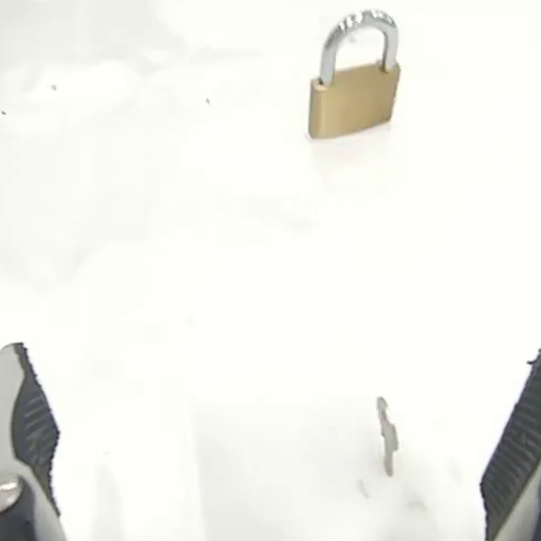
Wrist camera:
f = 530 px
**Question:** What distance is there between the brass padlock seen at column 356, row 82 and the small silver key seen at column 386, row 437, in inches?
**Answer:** 7 inches

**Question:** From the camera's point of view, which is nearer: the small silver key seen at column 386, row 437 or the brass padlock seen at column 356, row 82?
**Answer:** the small silver key

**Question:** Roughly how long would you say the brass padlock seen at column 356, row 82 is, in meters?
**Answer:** 0.06 meters

